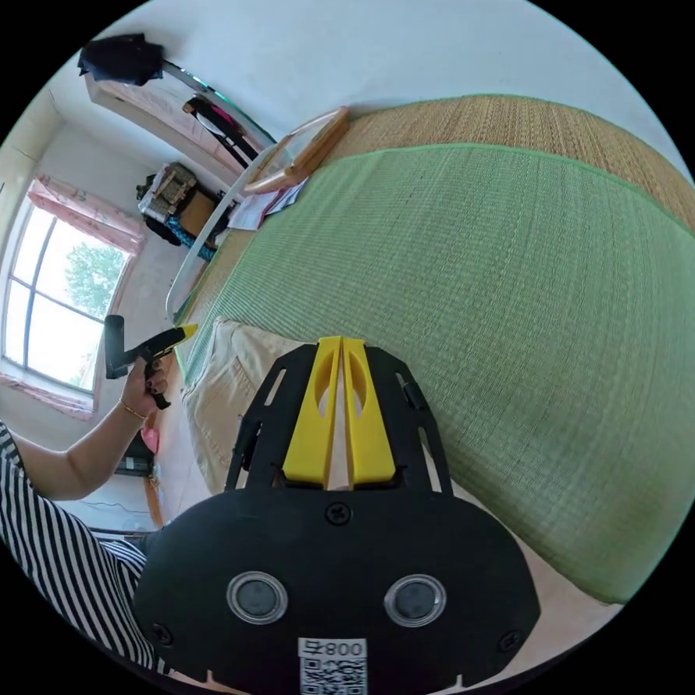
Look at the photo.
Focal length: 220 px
[request] How much distance separates the camera from the spot at (186, 200)? I need it in cm. Tell me briefly.
[reply] I'd estimate 203.7cm.
[request] Locate the pants and estimate the distance from the camera (cm).
[reply] (222, 400), 48.7cm
